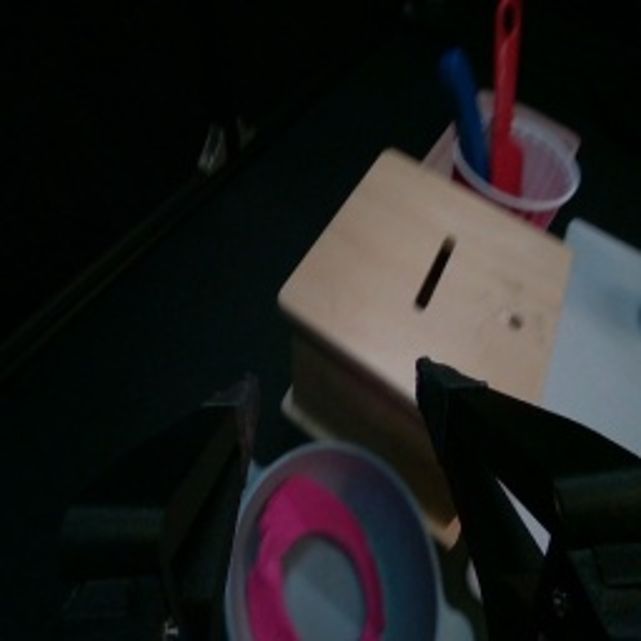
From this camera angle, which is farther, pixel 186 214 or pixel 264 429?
pixel 186 214

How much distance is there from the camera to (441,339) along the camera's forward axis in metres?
0.219

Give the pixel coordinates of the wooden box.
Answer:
(439, 291)

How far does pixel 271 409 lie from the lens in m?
0.311

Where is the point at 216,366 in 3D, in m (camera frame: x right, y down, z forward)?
(-0.088, 0.025, 0.325)

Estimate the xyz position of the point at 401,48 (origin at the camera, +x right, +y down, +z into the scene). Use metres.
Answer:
(0.122, -0.321, 0.600)

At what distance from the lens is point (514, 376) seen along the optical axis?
21.0cm

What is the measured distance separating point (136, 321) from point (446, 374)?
297 mm

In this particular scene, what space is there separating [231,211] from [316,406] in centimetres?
20.3

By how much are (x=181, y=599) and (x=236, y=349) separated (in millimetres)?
257

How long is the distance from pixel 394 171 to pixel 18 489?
0.314m

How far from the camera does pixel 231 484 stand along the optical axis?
11.7 centimetres

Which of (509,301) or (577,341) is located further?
(577,341)

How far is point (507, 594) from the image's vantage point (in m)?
0.099

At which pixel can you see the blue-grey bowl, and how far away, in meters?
[321, 597], 0.251 meters

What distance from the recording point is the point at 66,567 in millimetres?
70

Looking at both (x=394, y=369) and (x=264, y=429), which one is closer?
(x=394, y=369)

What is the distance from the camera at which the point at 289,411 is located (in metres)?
0.305

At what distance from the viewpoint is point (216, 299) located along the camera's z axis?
0.357 meters
